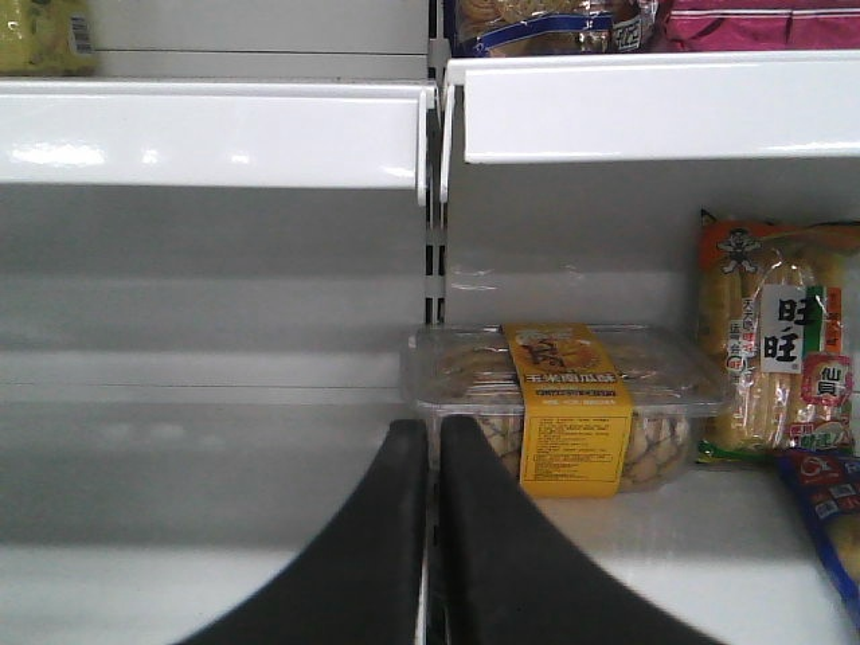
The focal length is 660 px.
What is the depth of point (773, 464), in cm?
53.5
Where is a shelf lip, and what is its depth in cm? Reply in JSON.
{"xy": [217, 128], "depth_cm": 21.0}
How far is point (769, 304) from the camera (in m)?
0.534
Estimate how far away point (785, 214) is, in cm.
56.8
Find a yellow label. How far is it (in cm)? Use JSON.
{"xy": [571, 405], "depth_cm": 45.4}
